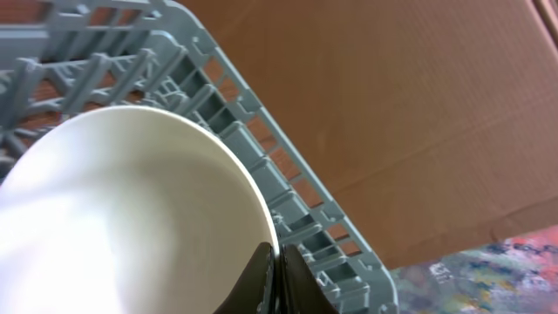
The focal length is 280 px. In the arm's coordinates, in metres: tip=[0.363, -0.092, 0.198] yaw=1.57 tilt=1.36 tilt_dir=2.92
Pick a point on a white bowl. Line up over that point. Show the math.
White bowl: pixel (136, 223)
Going straight down, the gripper lands at: (178, 304)
Gap right in the image ≈ -0.029 m
Gap up in the image ≈ 0.029 m
Image right, in the arm's axes = (cos(yaw), sin(yaw)) = (cos(1.57), sin(1.57)) = (0.001, 1.000)
Image up, in the arm's axes = (-sin(yaw), cos(yaw)) = (-1.000, 0.001)
Move = gap right * image right + gap up * image up = -0.029 * (0.001, 1.000) + 0.029 * (-1.000, 0.001) = (-0.029, -0.029) m
Goal = tip + move = (0.363, -0.092) + (-0.029, -0.029) = (0.334, -0.121) m
Distance to move = sqrt((-0.029)^2 + (-0.029)^2) = 0.041 m
Lined up already (within 0.02 m)? 0.041 >= 0.02, so no
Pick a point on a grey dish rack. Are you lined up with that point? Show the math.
Grey dish rack: pixel (136, 39)
Going straight down, the gripper lands at: (178, 304)
Gap right in the image ≈ -0.094 m
Gap up in the image ≈ 0.294 m
Image right, in the arm's axes = (cos(yaw), sin(yaw)) = (cos(1.57), sin(1.57)) = (0.001, 1.000)
Image up, in the arm's axes = (-sin(yaw), cos(yaw)) = (-1.000, 0.001)
Move = gap right * image right + gap up * image up = -0.094 * (0.001, 1.000) + 0.294 * (-1.000, 0.001) = (-0.294, -0.094) m
Goal = tip + move = (0.363, -0.092) + (-0.294, -0.094) = (0.069, -0.186) m
Distance to move = sqrt((-0.294)^2 + (-0.094)^2) = 0.309 m
Lined up (within 0.02 m)? 0.309 >= 0.02, so no
